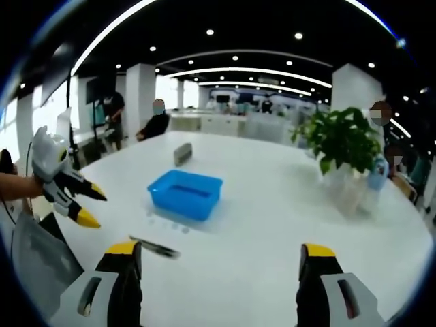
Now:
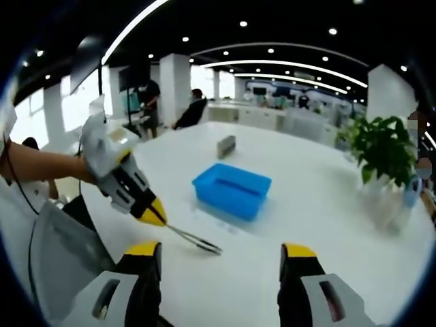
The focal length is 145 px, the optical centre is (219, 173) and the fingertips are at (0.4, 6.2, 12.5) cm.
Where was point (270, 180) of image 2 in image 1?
[222, 180]
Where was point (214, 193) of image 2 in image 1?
[169, 198]
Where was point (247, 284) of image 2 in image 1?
[205, 281]
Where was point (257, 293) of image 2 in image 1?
[215, 291]
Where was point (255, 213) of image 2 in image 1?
[208, 213]
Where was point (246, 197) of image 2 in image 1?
[200, 199]
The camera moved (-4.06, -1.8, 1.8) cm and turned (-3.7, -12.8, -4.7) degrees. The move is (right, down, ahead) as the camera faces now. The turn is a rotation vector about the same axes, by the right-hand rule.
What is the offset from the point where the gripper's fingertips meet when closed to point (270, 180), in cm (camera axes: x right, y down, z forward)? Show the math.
Match in image 1: (222, 180)
Lens distortion: too large to triangulate
Estimated depth ≈ 35.4 cm
Right of the camera ≈ 13.0 cm
Down from the camera ≈ 1.6 cm
Offset = (right, down, depth) − fingertips = (13.0, 1.6, 35.4) − (0.4, 6.2, 12.5) = (12.6, -4.6, 22.9) cm
Between the fingers? no
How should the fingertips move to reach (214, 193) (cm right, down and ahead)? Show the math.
Match in image 1: (169, 198)
Lens distortion: too large to triangulate
Estimated depth ≈ 32.3 cm
Right of the camera ≈ -1.3 cm
Down from the camera ≈ 4.3 cm
Offset = (right, down, depth) − fingertips = (-1.3, 4.3, 32.3) − (0.4, 6.2, 12.5) = (-1.7, -1.9, 19.8) cm
Between the fingers? no
